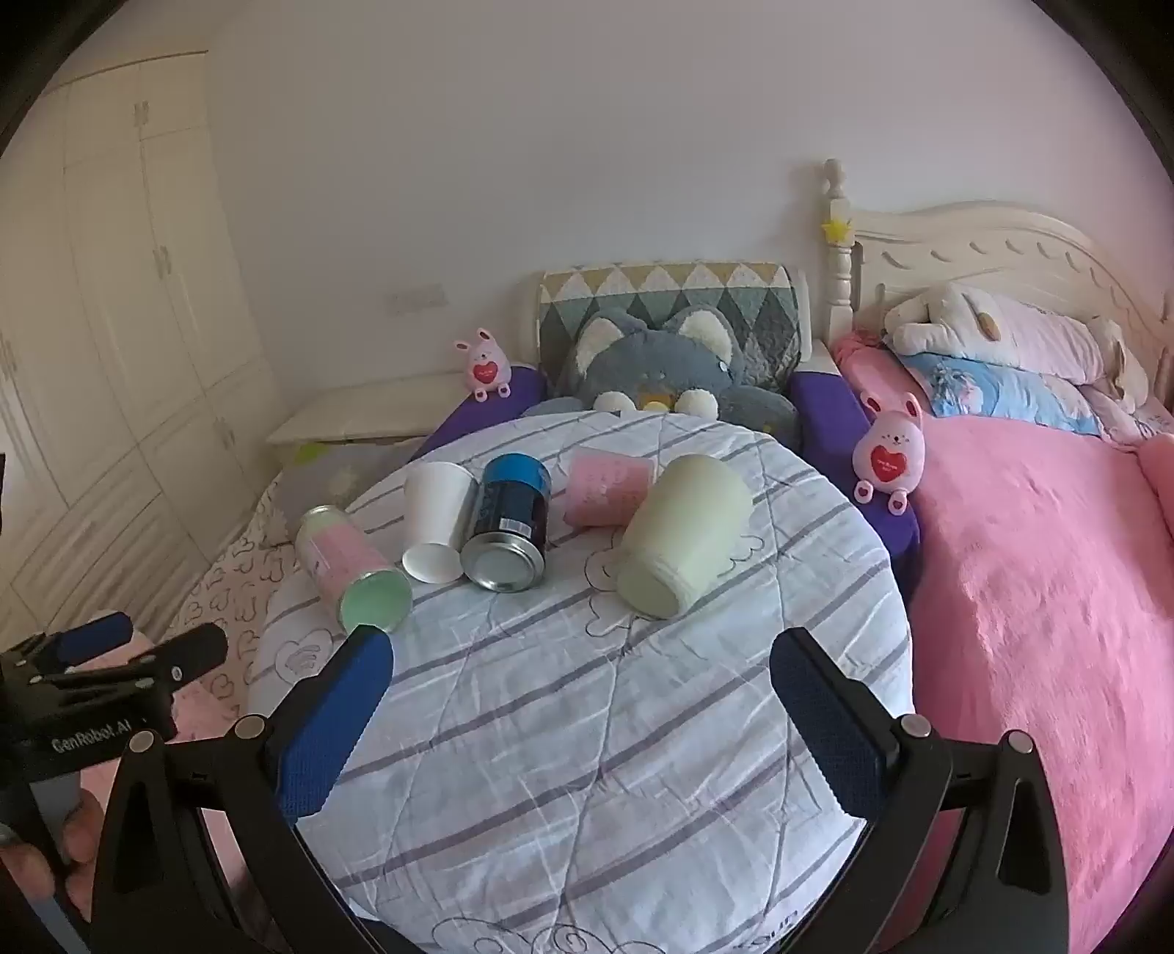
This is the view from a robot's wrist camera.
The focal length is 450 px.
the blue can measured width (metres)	0.054
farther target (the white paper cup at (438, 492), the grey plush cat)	grey plush cat
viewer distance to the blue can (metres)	0.321
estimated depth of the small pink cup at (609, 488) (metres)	0.355
